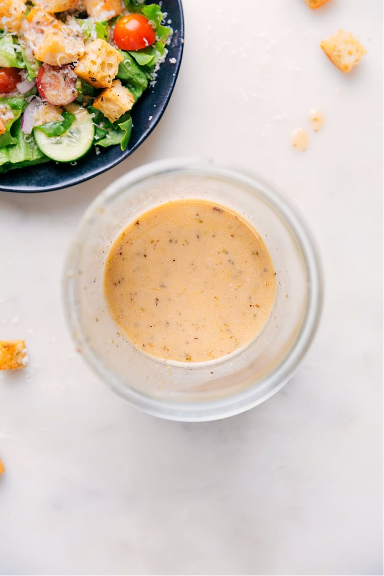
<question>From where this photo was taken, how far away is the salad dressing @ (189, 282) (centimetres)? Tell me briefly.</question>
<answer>36.5 centimeters from the camera.</answer>
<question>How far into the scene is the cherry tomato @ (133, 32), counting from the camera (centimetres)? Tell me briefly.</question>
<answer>Approximately 37.5 centimeters.</answer>
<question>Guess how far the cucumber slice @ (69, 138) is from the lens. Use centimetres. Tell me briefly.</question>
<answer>Looks like 38.1 centimeters.</answer>
